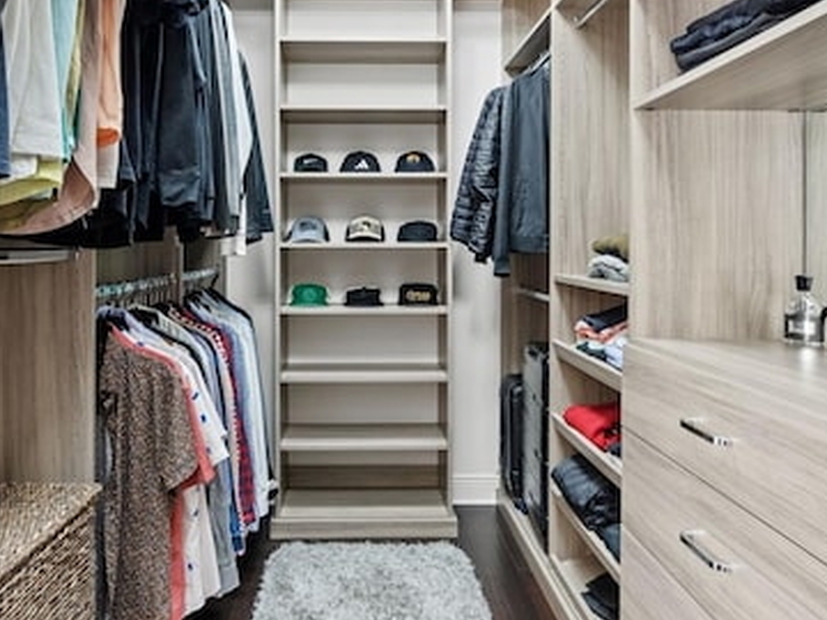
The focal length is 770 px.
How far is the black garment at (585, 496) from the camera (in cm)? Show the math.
Endpoints: (563, 458), (617, 523)
Physical size ≈ 23.0 cm
Size in the image = √((617 − 563)² + (523 − 458)²) = 85 px
Distance from the camera = focal length × physical size ÷ size in the image = 770 × 23.0 ÷ 85 = 208.4 cm
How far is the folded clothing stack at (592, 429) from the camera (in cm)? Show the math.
Endpoints: (562, 417), (620, 417)
Physical size ≈ 15.8 cm
Size in the image = 620 − 562 = 58 px
Distance from the camera = focal length × physical size ÷ size in the image = 770 × 15.8 ÷ 58 = 209.8 cm
